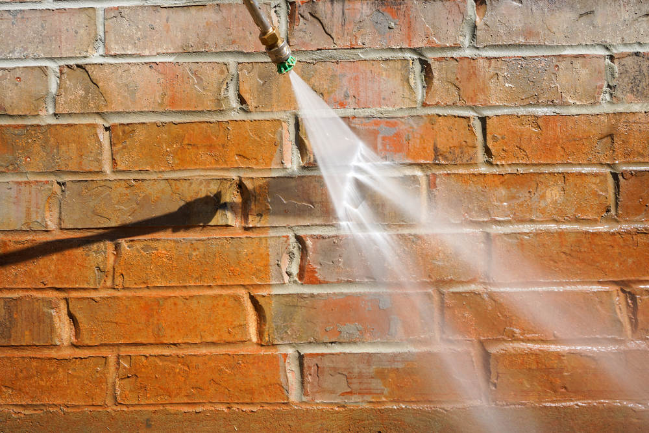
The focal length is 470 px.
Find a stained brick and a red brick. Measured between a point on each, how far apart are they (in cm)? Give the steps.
Stained brick: pixel (514, 81), depth ≈ 51.2 cm
Red brick: pixel (392, 261), depth ≈ 51.0 cm
Offset in the image plane ≈ 23.9 cm
Depth offset = 51.2 - 51.0 = 0.2 cm
Total distance = √(offset in the image plane² + depth offset²) = √(23.9² + 0.2²) = 23.9 cm
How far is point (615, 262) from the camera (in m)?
0.505
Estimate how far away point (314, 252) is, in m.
0.512
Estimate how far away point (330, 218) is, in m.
0.512
